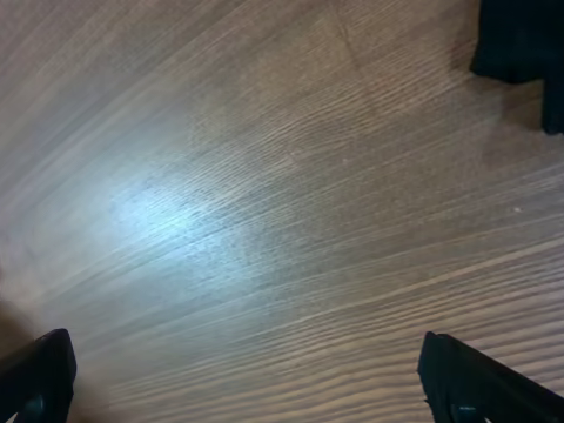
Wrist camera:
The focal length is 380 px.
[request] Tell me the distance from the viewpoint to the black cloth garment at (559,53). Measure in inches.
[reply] 8.3 in
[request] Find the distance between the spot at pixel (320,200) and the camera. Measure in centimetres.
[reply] 31.5 cm
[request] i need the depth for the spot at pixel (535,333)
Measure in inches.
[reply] 10.6 in
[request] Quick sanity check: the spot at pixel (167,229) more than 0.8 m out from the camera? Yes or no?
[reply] no
